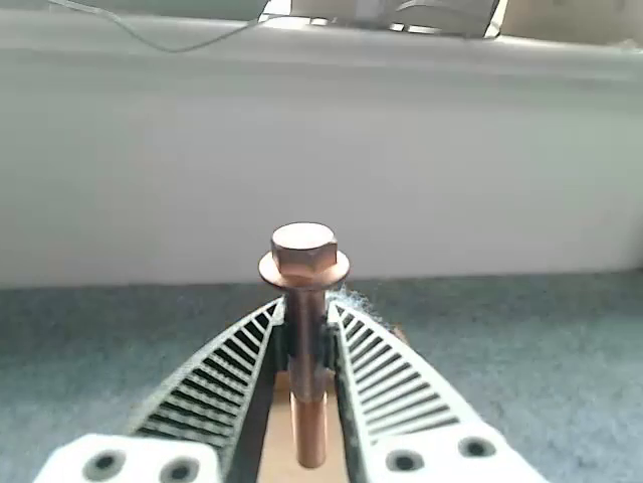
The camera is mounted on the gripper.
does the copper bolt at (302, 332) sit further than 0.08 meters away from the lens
Yes.

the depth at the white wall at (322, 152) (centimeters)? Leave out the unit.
46.9

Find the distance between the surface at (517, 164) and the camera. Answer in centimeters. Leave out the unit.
50.9

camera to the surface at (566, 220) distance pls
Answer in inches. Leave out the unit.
21.8

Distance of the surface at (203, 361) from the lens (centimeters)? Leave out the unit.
10.3

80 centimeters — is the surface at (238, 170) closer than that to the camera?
Yes.

